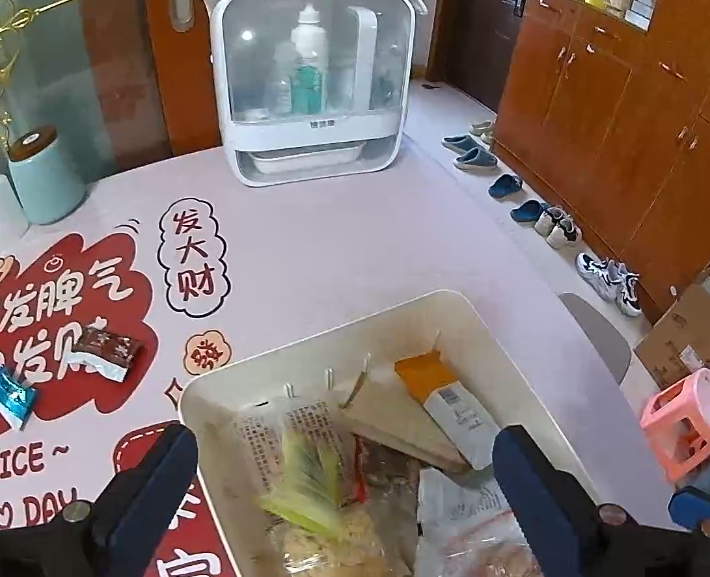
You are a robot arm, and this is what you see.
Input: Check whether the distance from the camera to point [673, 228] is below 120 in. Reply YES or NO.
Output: YES
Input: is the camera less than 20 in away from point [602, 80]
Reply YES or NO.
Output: NO
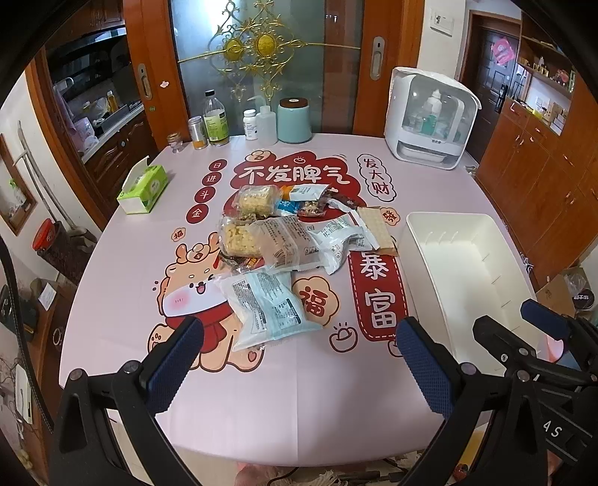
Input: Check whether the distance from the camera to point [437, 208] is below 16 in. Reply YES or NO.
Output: NO
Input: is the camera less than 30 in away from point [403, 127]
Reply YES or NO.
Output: YES
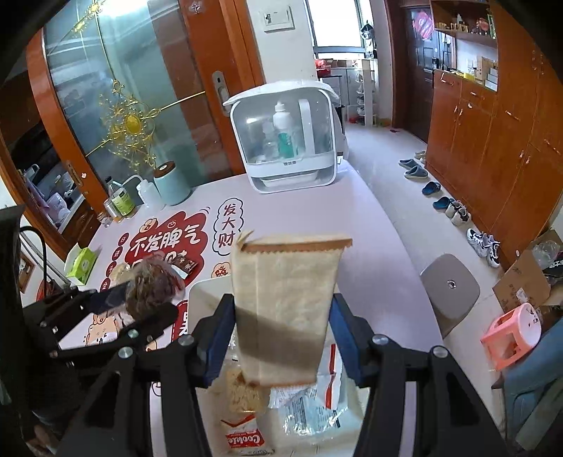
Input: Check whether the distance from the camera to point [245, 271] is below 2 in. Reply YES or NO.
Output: NO
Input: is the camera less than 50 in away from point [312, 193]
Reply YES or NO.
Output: YES
